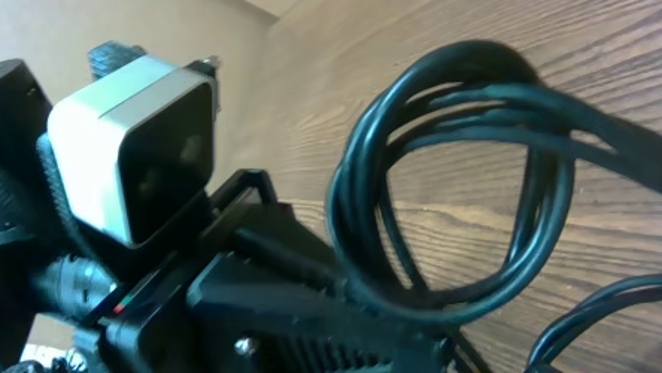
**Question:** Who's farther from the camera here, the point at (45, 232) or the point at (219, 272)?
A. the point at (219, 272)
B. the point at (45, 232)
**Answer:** B. the point at (45, 232)

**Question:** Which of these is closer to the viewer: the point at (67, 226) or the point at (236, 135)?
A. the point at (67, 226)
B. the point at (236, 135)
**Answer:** A. the point at (67, 226)

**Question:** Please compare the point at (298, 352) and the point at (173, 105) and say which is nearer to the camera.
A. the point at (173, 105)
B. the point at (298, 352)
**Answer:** A. the point at (173, 105)

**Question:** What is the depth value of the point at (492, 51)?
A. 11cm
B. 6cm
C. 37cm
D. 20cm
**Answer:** A. 11cm

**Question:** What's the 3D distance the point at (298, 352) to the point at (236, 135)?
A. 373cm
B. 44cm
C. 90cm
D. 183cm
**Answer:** C. 90cm

